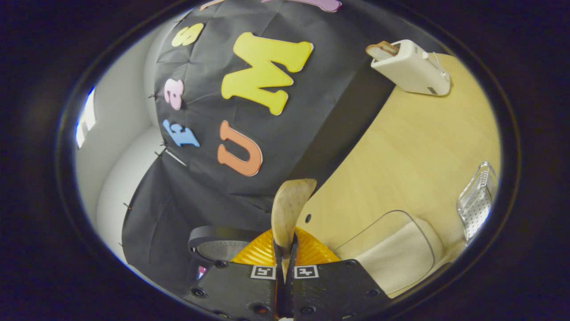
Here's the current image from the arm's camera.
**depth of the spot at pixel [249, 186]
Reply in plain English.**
About 91.2 cm from the camera.

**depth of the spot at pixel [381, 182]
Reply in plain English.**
About 36.3 cm from the camera.

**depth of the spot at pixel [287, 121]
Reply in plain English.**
About 56.3 cm from the camera.

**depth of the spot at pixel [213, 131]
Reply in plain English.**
About 70.9 cm from the camera.

